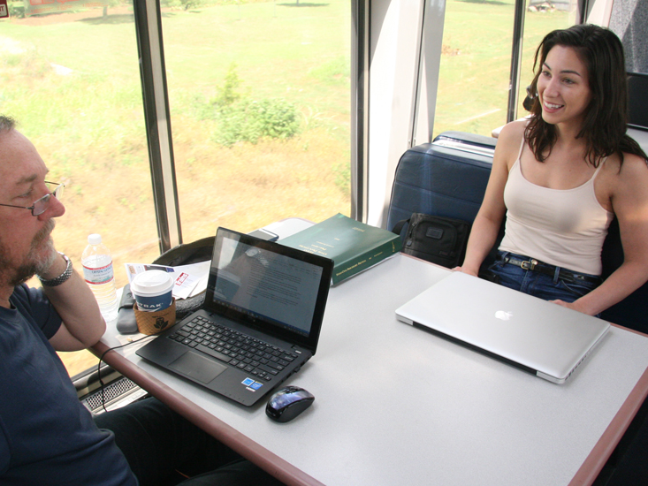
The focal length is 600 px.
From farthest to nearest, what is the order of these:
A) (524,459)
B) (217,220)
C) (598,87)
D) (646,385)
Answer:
(217,220) → (598,87) → (646,385) → (524,459)

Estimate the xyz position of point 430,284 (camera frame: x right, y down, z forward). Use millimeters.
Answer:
(314, 120, 1751)

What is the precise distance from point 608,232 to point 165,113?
1.55 metres

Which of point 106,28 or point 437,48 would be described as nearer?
point 106,28

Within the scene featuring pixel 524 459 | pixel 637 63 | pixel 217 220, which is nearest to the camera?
pixel 524 459

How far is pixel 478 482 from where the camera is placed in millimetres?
1071

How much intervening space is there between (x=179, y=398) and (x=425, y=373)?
55 cm

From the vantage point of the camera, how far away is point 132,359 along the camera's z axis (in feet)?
4.71

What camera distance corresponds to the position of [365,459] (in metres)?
1.12

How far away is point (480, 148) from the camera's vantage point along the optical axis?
7.46ft

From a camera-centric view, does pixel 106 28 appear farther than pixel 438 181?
No

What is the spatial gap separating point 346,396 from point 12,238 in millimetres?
745

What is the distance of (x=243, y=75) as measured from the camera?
111 inches

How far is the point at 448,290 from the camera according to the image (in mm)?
1629

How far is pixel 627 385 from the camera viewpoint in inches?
51.9

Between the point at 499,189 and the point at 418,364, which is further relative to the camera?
the point at 499,189

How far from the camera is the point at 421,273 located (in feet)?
5.95

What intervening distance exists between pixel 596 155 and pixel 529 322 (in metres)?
0.62

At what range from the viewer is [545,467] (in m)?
1.10

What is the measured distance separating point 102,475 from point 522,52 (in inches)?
159

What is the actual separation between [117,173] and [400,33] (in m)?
1.45

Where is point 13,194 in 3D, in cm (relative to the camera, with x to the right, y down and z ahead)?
(-60, -9, 114)

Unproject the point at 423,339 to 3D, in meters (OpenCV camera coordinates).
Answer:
(0.25, 0.24, 1.48)
